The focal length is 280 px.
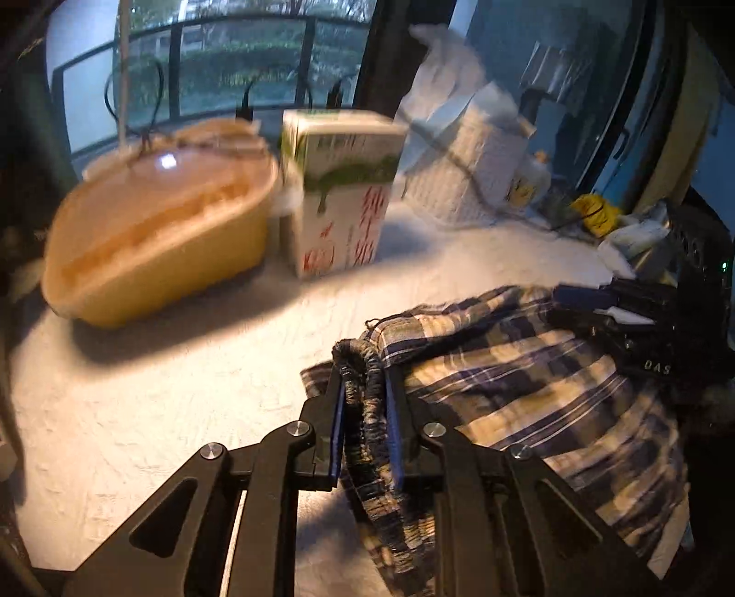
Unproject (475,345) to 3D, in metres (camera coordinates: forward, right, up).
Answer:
(0.166, 0.069, -0.027)

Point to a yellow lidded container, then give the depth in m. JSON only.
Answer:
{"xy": [155, 239], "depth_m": 0.112}

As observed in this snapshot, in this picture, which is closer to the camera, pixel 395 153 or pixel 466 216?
pixel 395 153

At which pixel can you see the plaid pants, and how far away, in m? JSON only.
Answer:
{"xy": [541, 390], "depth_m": 0.148}

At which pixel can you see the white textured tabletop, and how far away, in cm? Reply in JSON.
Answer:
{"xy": [151, 413], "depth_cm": 11.1}

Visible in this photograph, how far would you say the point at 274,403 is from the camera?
0.135 m

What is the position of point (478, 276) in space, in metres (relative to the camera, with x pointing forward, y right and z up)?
(0.238, 0.101, 0.024)

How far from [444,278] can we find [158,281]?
20.6cm

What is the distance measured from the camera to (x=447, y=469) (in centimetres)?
6.1

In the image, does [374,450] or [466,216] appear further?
[466,216]

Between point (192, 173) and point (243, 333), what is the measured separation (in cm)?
10.1

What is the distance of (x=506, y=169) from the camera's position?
0.245 m

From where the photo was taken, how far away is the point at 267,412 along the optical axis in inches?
5.17

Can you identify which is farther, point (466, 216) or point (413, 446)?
point (466, 216)

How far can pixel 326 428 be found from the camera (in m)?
0.080

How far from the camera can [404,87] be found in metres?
0.247

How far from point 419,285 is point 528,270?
141mm

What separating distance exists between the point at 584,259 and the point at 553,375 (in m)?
0.272

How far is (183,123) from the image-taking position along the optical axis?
109.4 centimetres

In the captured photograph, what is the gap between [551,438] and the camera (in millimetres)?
126
